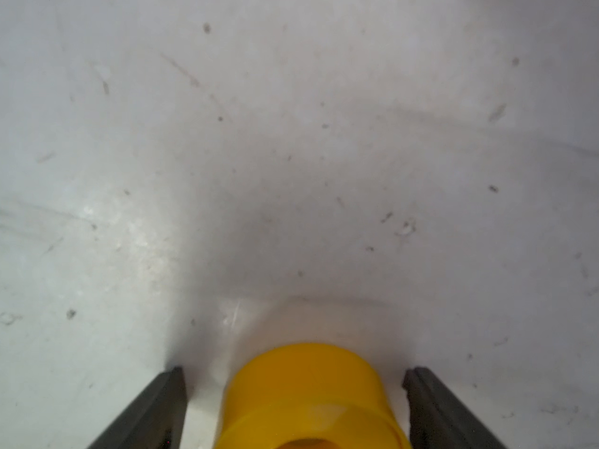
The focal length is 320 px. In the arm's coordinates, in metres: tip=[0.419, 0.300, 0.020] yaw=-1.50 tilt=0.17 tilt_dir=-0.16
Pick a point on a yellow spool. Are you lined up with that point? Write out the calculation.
Yellow spool: pixel (322, 420)
Spot straight below the gripper: (291, 388)
Error right in the image ~ 0.007 m
Error up in the image ~ 0.004 m
Image right, in the arm's axes = (cos(yaw), sin(yaw)) = (cos(-1.50), sin(-1.50)) = (0.071, -0.997)
Image up, in the arm's axes = (-sin(yaw), cos(yaw)) = (0.997, 0.071)
Move = error right * image right + error up * image up = 0.007 * (0.071, -0.997) + 0.004 * (0.997, 0.071) = (0.004, -0.007) m
Goal = tip + move = (0.419, 0.300) + (0.004, -0.007) = (0.423, 0.293) m
Distance to move = sqrt(0.004**2 + (-0.007)**2) = 0.008 m
Lined up (within 0.02 m)? 0.008 < 0.02, so yes
